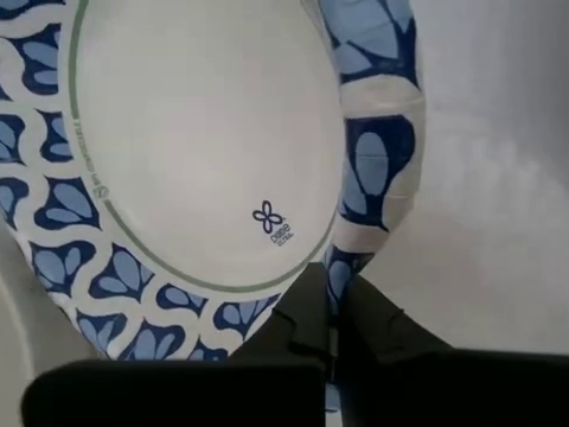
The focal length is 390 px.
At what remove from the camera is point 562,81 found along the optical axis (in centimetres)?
18.7

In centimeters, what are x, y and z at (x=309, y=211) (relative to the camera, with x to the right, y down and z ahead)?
(0.9, -0.1, 13.8)

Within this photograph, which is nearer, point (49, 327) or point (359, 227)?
point (359, 227)

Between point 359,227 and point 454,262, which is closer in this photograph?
point 359,227

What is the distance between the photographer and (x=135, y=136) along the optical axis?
0.166m

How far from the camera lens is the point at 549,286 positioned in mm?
190

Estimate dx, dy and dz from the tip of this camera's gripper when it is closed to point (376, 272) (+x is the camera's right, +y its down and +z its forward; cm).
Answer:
(3.9, 1.3, 10.3)

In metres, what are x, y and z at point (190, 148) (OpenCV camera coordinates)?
(-0.039, -0.027, 0.160)

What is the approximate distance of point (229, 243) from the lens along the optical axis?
15.8 centimetres

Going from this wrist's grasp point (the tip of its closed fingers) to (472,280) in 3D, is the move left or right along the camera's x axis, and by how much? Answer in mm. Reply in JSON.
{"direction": "right", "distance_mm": 86}

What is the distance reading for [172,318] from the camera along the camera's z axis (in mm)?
154

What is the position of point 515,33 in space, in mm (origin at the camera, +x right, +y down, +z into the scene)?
(116, -90, 193)

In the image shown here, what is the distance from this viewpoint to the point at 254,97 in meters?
0.142

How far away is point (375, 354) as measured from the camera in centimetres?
6.1

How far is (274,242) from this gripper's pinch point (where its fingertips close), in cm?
4.3

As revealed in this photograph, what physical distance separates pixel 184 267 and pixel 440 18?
7.11 inches

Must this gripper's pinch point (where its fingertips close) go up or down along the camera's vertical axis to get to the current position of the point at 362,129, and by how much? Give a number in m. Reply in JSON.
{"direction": "up", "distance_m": 0.037}

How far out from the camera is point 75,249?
16.0 cm

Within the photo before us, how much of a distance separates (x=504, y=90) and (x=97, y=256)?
208 millimetres

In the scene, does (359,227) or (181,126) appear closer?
(359,227)

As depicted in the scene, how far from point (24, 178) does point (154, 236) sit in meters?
0.056

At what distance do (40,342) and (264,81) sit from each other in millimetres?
160

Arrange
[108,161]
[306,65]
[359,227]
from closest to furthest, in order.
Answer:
[359,227] → [306,65] → [108,161]

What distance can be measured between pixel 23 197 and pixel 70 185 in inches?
0.70

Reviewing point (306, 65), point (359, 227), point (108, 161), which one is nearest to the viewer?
point (359, 227)

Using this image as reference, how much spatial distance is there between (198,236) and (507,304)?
158 mm

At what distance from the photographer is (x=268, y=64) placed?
0.133 m
